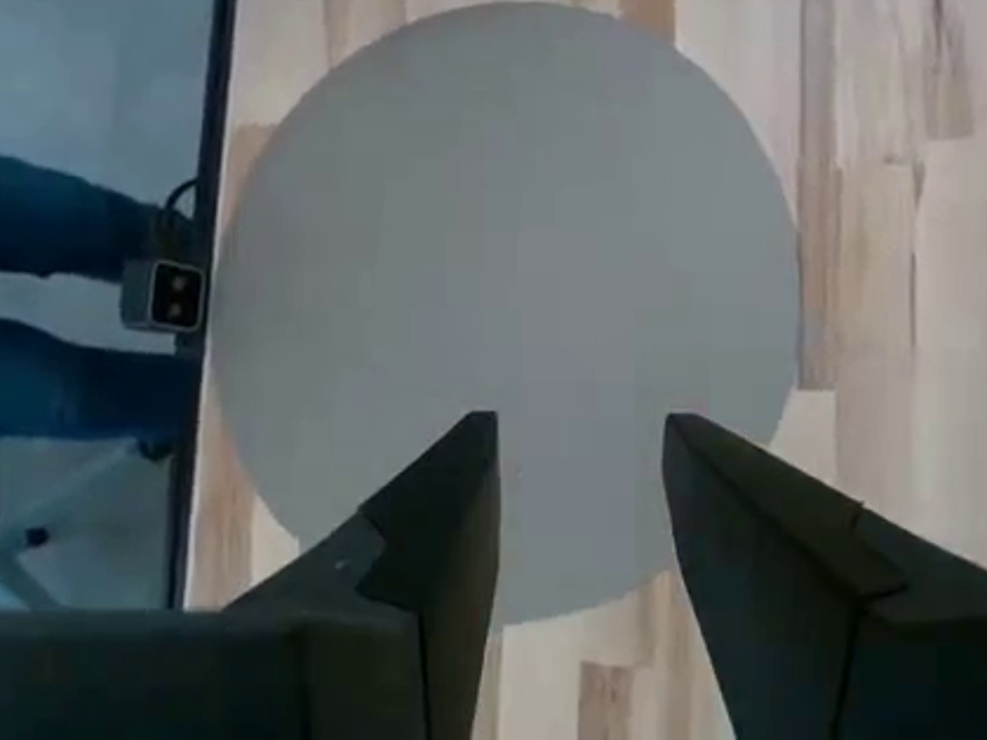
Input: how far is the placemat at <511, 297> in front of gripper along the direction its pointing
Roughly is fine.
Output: Around 34 cm
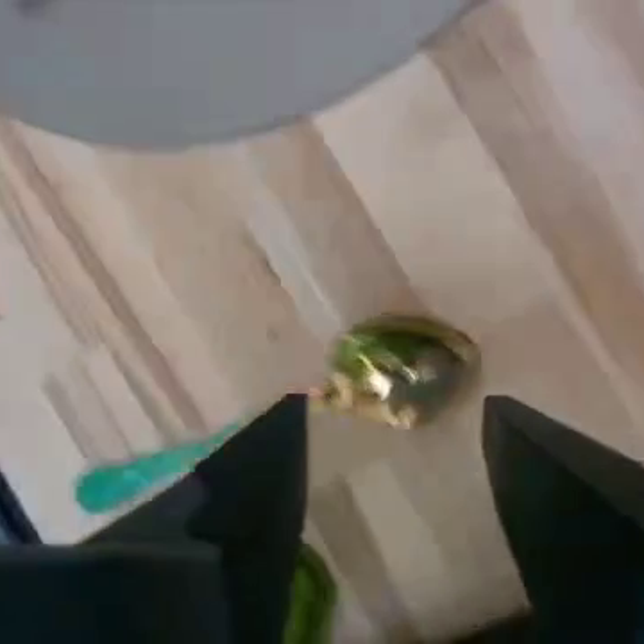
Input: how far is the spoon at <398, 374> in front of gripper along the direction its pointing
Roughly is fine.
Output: Around 9 cm
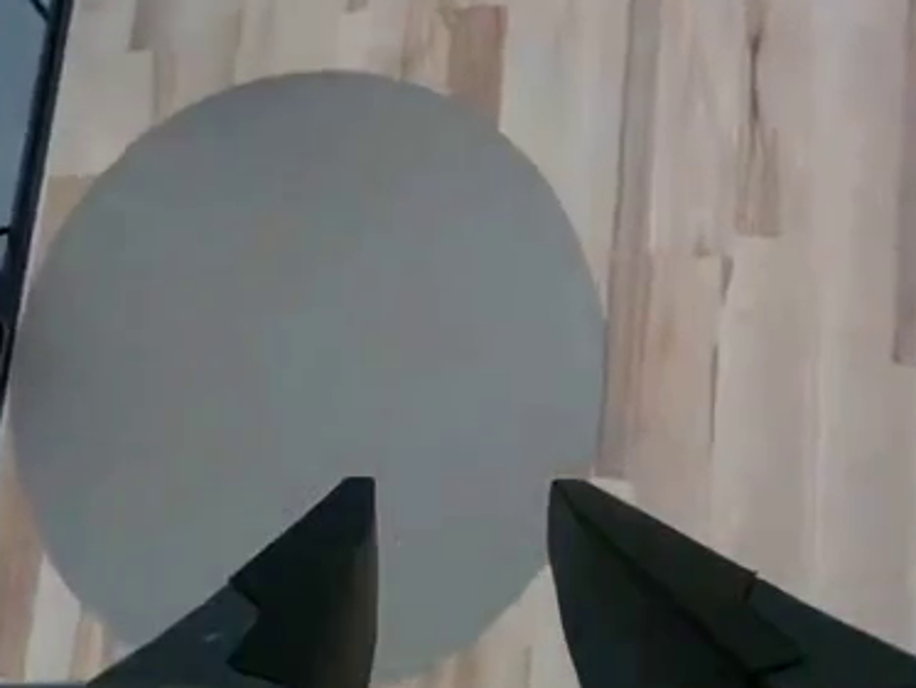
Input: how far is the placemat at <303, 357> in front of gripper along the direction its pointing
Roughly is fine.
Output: Around 35 cm
